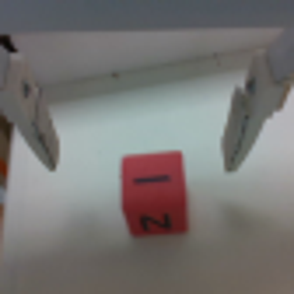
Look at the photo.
<question>What would the pink block measure tip to tip? [mm] Number only.</question>
<answer>43</answer>
<question>How wide is the pink block, so I know how far to open the claw? [mm] Number only.</question>
<answer>30</answer>
